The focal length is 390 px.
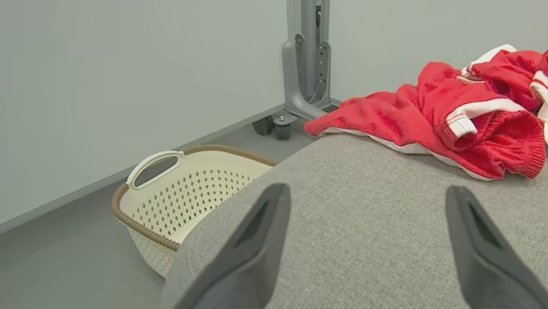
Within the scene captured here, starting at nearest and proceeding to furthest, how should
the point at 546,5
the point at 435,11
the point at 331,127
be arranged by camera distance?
the point at 331,127 → the point at 546,5 → the point at 435,11

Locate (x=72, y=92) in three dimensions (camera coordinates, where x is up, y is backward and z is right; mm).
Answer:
(105, -743, -339)

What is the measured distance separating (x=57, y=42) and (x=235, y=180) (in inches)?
14.47

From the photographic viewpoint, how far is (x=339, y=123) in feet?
1.349

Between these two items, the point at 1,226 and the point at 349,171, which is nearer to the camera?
the point at 349,171

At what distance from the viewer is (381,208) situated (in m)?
0.282

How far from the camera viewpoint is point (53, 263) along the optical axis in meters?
0.736

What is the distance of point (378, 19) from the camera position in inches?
37.53

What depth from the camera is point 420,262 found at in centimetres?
23.5

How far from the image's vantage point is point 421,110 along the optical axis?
1.207ft

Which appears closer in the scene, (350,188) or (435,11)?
(350,188)

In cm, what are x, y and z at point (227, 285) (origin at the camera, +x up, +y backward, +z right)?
(-2.5, -7.6, -0.9)

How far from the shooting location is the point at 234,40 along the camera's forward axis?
932mm

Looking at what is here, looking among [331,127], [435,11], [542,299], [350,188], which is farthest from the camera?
[435,11]

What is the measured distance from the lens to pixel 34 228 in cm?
82.0

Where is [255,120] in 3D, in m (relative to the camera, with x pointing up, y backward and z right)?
(0.092, -1.061, -0.044)

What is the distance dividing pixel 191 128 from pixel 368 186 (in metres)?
0.681

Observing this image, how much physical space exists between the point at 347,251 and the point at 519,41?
0.720 metres

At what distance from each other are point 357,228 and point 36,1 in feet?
2.103

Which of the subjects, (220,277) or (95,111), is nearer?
(220,277)

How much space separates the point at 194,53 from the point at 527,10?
2.273 ft

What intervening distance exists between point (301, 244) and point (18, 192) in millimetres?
644

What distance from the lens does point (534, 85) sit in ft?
1.109
